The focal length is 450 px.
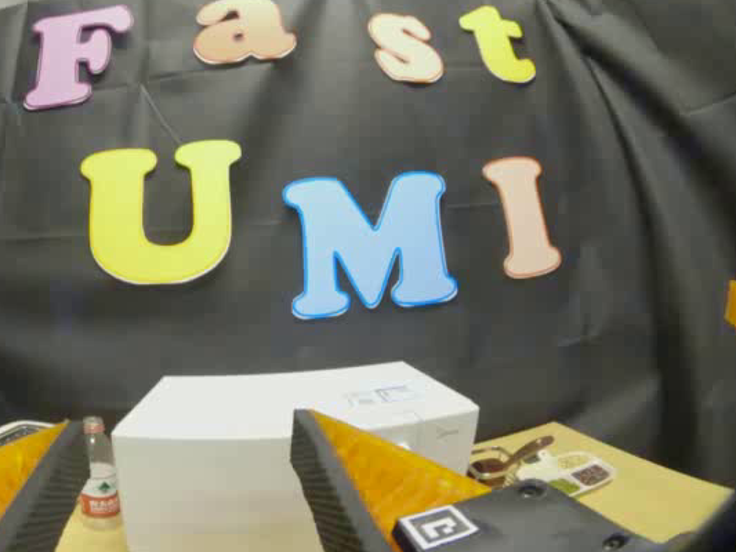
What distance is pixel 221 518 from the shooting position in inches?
18.18

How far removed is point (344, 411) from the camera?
0.555 metres

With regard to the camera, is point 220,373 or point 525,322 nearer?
point 220,373

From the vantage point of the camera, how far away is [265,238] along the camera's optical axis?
0.893 m

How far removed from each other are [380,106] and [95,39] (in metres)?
0.767

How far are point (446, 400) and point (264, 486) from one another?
25.6 cm

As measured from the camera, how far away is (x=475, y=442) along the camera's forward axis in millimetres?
958

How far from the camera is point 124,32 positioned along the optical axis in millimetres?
843

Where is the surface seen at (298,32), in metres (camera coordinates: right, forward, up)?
(-0.123, 0.969, 0.699)

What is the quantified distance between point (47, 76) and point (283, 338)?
93.7 cm

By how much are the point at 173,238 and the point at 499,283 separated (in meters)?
0.747

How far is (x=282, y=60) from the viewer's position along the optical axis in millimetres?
949

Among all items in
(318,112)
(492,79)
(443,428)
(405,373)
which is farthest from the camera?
(492,79)

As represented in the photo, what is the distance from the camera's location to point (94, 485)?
1.673 feet

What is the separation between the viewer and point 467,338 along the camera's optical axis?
0.989 m

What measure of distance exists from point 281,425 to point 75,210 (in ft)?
2.230

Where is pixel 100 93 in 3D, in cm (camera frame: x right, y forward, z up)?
(-60.5, 81.5, 49.9)

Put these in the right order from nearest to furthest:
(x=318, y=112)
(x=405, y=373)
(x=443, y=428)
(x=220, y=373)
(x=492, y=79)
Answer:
1. (x=443, y=428)
2. (x=405, y=373)
3. (x=220, y=373)
4. (x=318, y=112)
5. (x=492, y=79)

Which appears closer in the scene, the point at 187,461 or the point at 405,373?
the point at 187,461

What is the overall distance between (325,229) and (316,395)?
16.97 inches

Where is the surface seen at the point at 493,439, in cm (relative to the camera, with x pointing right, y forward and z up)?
(33.6, 96.5, -42.9)

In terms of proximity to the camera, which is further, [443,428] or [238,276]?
[238,276]

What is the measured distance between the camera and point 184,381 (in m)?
0.705
